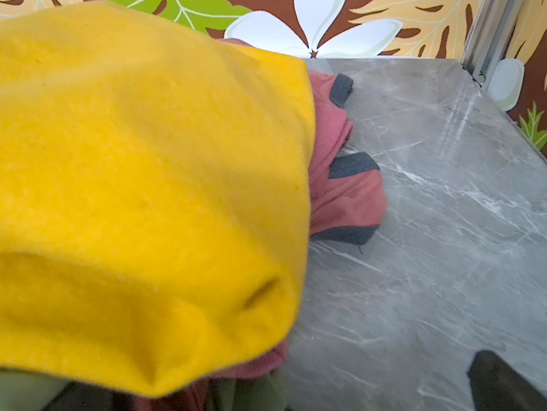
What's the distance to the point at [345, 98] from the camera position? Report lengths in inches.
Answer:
I'd say 13.9 inches.
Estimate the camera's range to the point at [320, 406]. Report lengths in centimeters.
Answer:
18.5 centimeters.
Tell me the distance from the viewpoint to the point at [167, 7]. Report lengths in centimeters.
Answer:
About 42.1 centimeters.
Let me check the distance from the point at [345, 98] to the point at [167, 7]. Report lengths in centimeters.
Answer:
Estimated: 24.4 centimeters.
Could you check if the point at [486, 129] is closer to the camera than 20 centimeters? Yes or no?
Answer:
no
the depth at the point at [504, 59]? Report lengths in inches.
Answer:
The point at [504, 59] sits about 17.3 inches away.
